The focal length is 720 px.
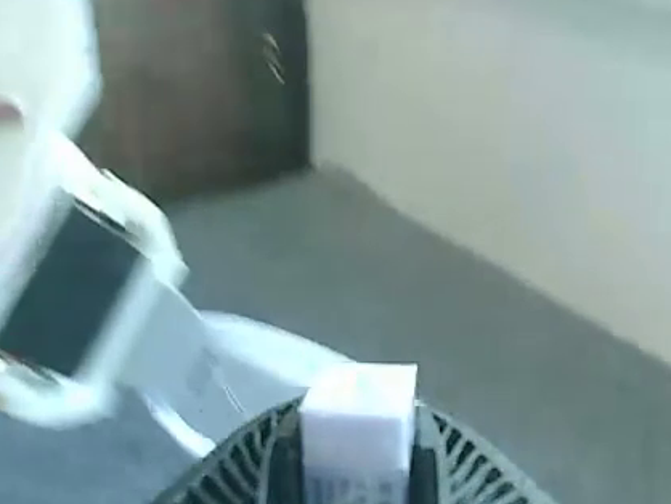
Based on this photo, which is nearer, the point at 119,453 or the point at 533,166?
the point at 119,453

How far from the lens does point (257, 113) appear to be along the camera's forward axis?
0.725 m

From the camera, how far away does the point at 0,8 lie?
0.161 m

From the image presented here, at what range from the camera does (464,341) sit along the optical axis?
0.565m

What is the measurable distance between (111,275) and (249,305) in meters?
0.433

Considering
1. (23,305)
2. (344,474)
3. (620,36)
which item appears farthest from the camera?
(620,36)

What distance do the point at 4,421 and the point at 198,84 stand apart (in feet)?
1.129

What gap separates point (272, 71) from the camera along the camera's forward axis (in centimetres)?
70.7

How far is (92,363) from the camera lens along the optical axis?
17.6 centimetres

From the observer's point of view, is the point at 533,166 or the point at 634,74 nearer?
the point at 634,74

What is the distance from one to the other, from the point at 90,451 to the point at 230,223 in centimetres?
31.8

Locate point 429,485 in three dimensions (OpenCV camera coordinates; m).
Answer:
(0.014, 0.036, 0.110)

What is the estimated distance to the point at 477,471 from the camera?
0.343 feet

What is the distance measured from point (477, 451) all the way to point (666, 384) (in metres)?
0.469

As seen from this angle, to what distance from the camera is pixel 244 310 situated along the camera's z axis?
598 millimetres

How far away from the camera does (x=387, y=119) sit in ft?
2.209

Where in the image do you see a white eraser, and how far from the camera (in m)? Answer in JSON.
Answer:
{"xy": [353, 437], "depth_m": 0.111}

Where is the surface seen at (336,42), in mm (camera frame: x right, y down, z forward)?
(2, -195, 688)
